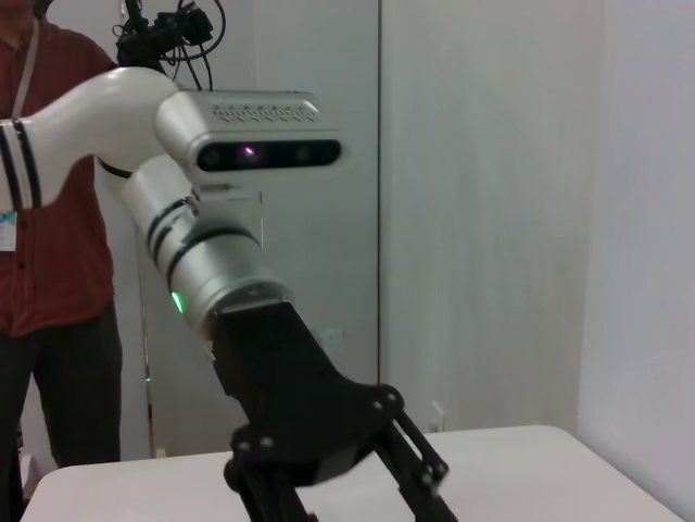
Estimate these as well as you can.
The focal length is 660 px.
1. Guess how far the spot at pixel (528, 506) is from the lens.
657 millimeters.
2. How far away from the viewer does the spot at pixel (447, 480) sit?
701 millimeters.
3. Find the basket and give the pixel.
No basket in view.
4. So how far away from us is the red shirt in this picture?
1201 millimeters.
